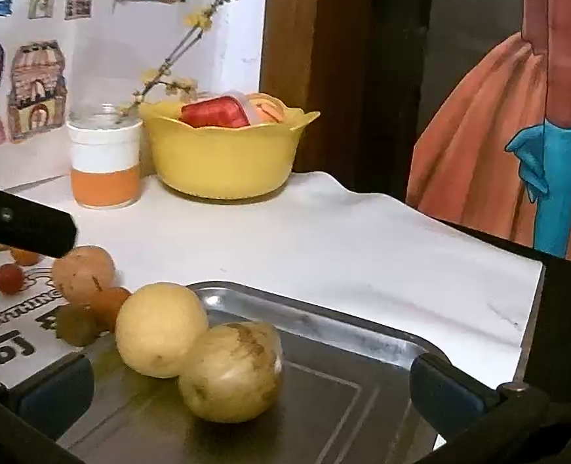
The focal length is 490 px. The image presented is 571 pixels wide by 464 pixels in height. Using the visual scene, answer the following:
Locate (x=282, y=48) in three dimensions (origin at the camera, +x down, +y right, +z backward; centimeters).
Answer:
(-25.1, -0.1, -64.0)

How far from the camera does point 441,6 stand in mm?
707

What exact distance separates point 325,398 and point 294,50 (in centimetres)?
49.7

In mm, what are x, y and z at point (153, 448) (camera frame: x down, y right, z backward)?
(109, -65, -224)

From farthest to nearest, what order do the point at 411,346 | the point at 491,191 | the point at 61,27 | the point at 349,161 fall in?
1. the point at 349,161
2. the point at 491,191
3. the point at 61,27
4. the point at 411,346

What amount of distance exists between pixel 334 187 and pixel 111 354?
0.420m

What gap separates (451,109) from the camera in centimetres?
75.8

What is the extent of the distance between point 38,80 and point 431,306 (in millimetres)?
435

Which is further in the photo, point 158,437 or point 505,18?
point 505,18

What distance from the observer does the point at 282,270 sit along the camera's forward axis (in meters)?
0.427

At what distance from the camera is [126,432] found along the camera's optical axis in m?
0.232

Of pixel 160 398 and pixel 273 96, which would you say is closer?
pixel 160 398

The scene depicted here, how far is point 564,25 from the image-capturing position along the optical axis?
0.621 meters

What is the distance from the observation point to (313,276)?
42.1cm

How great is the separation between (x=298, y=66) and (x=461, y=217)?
38.5 cm

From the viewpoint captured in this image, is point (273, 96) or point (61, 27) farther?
point (273, 96)

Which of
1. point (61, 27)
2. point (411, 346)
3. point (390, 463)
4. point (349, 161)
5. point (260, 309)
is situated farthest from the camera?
point (349, 161)

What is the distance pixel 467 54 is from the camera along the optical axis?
2.344 feet

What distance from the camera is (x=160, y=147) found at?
51.6 centimetres

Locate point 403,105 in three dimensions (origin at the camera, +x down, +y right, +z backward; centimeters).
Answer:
(-21.2, 20.1, -79.7)

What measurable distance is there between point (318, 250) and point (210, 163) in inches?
5.79

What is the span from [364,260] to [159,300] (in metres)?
0.238

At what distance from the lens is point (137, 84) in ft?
1.874
